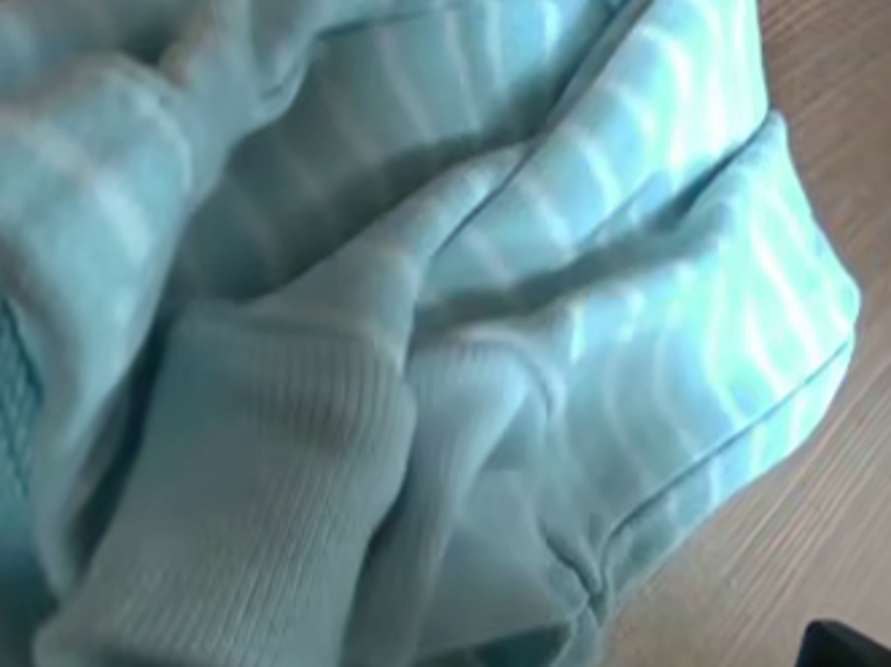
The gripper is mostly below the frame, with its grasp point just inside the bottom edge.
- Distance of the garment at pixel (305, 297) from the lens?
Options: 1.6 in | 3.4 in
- 3.4 in
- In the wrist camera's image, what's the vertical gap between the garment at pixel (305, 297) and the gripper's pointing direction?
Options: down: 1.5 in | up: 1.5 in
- up: 1.5 in
